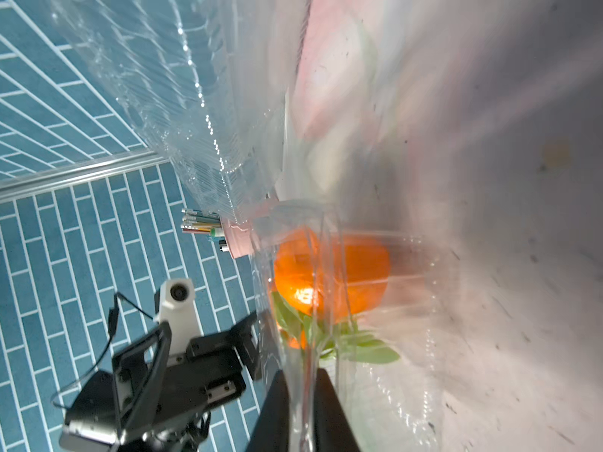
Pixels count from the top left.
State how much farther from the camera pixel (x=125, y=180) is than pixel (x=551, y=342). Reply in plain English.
56.9 cm, approximately.
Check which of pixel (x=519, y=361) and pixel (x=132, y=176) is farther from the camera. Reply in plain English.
Pixel (x=132, y=176) is the more distant one.
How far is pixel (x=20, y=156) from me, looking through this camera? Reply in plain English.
About 51.3 cm.
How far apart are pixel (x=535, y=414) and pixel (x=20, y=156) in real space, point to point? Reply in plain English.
Straight line: 81.0 cm.
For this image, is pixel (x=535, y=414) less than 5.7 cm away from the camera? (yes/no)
no
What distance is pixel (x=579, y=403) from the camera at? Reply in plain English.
It's 7.4 cm away.
